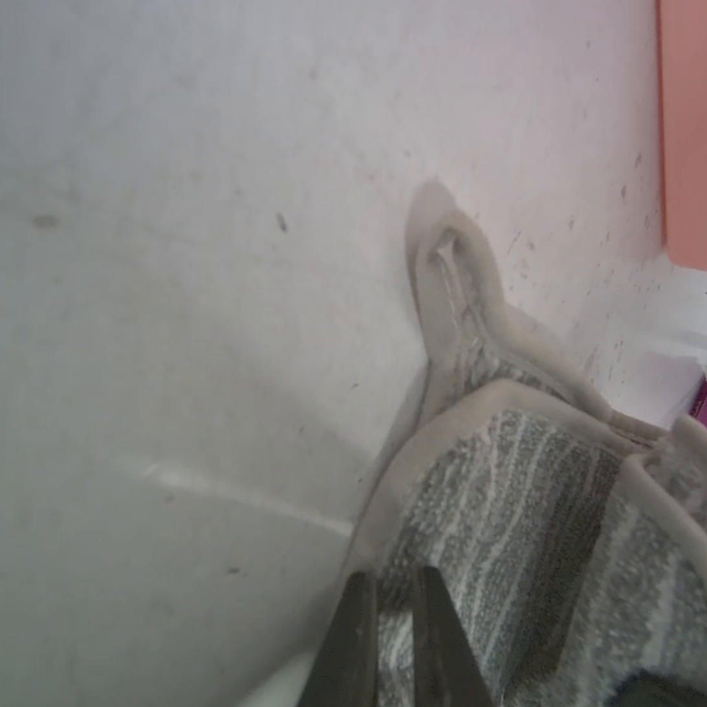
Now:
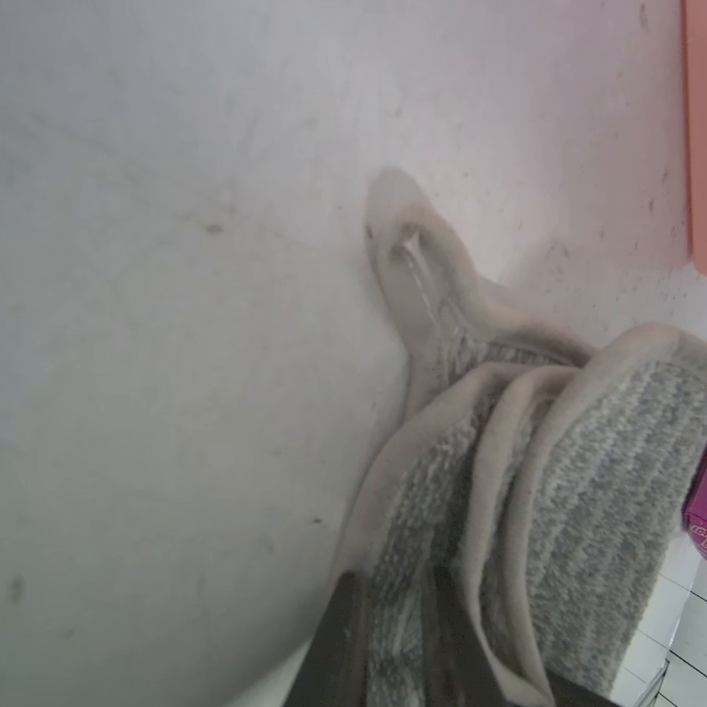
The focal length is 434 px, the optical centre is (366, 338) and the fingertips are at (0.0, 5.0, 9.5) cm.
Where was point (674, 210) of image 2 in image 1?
[647, 198]
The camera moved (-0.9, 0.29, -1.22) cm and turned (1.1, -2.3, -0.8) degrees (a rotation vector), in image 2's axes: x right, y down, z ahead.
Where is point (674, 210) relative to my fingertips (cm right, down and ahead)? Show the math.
Same point in image 1: (647, 198)
Lens distortion: small
Corrected for the turn = (647, 198) rotated by (-1.1, 2.3, 0.8) degrees = (673, 208)
Parallax in y = 208 - 210 = -2 px, too small to triangulate
Depth by eye ≈ 17.6 cm
Right of the camera ≈ 12.5 cm
Down from the camera ≈ -4.9 cm
From the fingertips = (right, down, depth) - fingertips = (12.5, -4.9, 17.6) - (0.0, 5.0, 9.5) = (12.5, -9.9, 8.1) cm
Between the fingers? no
